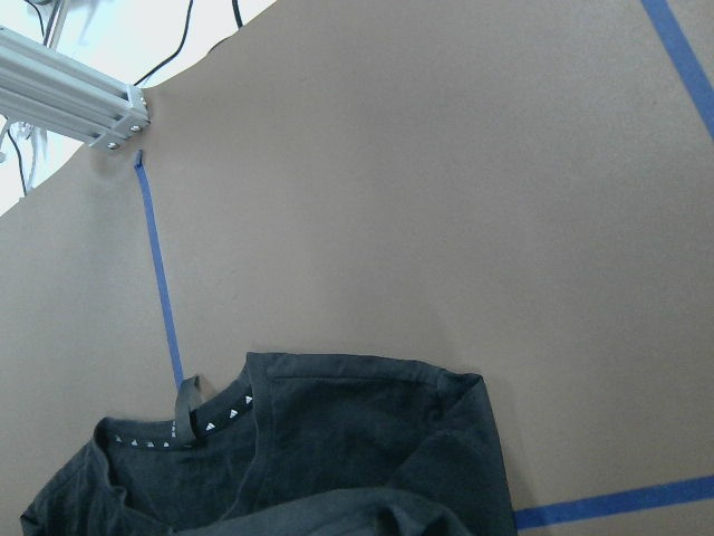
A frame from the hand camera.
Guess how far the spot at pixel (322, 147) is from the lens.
about 37.4 cm
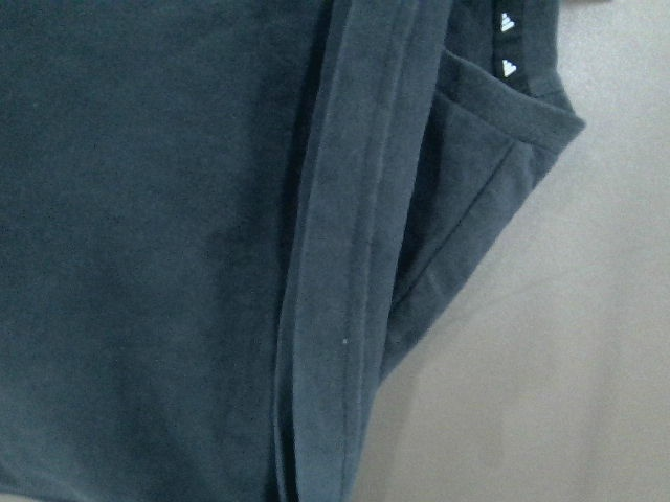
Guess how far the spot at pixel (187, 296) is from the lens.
about 14.7 cm
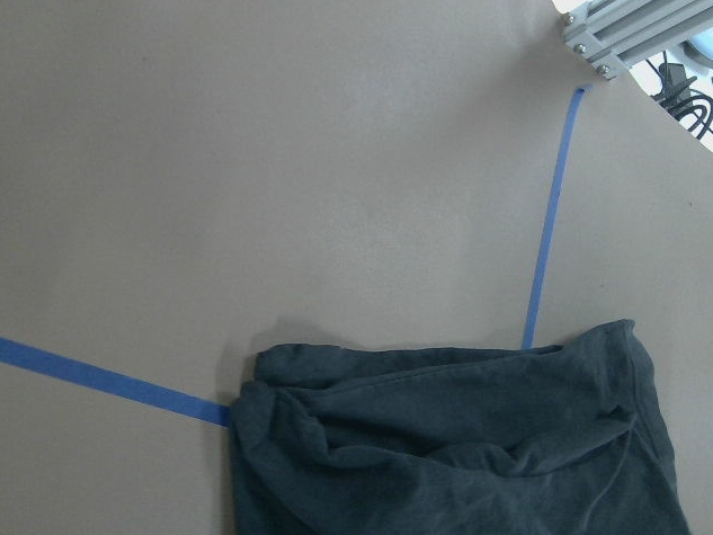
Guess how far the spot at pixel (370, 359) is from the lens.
about 31.3 cm
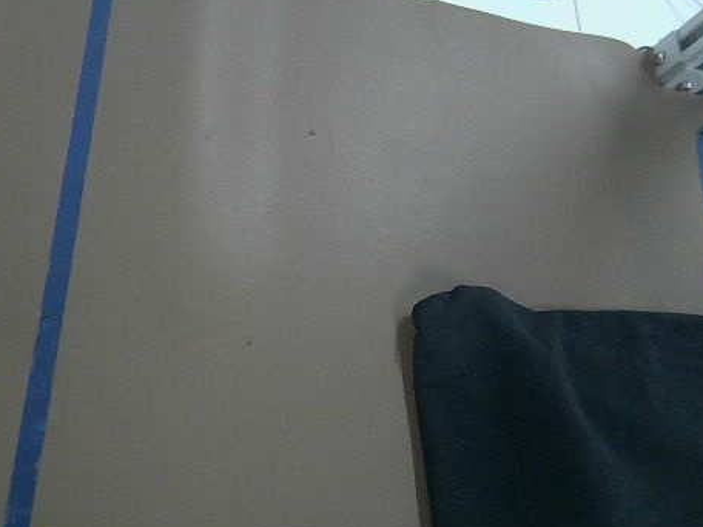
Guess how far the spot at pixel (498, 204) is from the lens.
about 42.5 cm
